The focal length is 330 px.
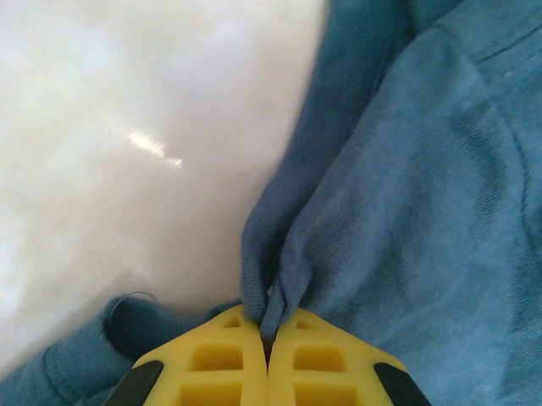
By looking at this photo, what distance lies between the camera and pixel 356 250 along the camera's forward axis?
9.2 centimetres

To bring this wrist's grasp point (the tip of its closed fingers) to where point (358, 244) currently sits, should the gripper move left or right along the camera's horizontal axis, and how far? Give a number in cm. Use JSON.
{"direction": "right", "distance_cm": 2.5}

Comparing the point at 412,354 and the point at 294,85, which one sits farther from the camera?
the point at 412,354

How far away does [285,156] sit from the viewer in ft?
0.294

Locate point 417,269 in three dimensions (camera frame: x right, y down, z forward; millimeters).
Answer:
(46, 19, 100)

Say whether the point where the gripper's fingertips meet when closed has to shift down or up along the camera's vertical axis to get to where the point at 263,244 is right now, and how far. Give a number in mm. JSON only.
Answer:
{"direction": "up", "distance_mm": 24}

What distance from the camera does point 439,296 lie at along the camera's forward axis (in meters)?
0.104

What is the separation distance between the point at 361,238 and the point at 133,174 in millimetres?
63

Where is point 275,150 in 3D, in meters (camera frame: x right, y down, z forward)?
(0.003, -0.015, 0.089)

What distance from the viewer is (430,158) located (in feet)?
0.317

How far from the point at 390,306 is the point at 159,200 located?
0.074 m

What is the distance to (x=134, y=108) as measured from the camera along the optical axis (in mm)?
83

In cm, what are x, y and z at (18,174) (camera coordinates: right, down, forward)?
(-6.2, -0.8, 8.3)

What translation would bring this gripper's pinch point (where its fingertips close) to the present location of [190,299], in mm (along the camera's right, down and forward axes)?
(-22, -8, 0)

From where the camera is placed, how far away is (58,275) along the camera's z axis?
3.48 inches

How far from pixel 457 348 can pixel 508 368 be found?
0.023 m

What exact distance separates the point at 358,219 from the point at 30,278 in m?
0.089

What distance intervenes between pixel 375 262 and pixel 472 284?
3.7cm

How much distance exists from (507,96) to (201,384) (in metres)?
0.110

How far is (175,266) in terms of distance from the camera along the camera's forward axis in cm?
9.2

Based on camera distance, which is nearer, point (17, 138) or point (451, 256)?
point (17, 138)

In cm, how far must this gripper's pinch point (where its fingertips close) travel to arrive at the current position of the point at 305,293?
1.4

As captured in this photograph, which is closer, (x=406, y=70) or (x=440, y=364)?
(x=406, y=70)

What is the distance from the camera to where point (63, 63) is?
0.260ft

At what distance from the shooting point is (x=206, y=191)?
0.089m
